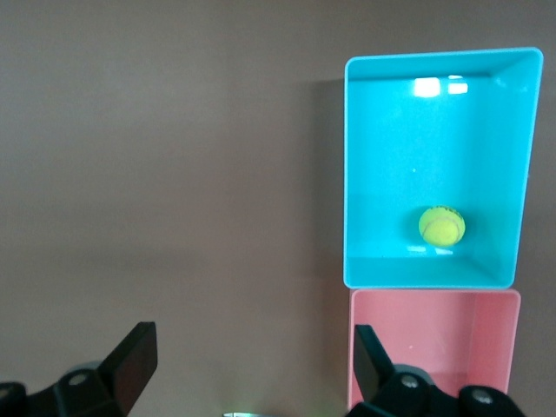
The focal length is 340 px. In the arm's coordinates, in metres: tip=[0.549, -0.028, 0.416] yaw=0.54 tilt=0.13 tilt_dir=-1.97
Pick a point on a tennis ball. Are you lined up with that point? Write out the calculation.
Tennis ball: at (440, 223)
Going straight down, the gripper lands at: (297, 198)
Gap right in the picture ≈ 0.218 m
Gap up in the picture ≈ -0.031 m
Picture right, in the arm's axes = (cos(yaw), sin(yaw)) = (cos(0.54), sin(0.54)) = (0.858, 0.514)
Picture up, in the arm's axes = (-sin(yaw), cos(yaw)) = (-0.514, 0.858)
Move = gap right × picture right + gap up × picture up = 0.218 × (0.858, 0.514) + (-0.031) × (-0.514, 0.858) = (0.203, 0.085) m
Target = tip + move = (0.549, -0.028) + (0.203, 0.085) = (0.752, 0.057) m
Length of the move = √(0.203² + 0.085²) = 0.220 m
Lined up (within 0.02 m)? 0.220 ≥ 0.02, so no
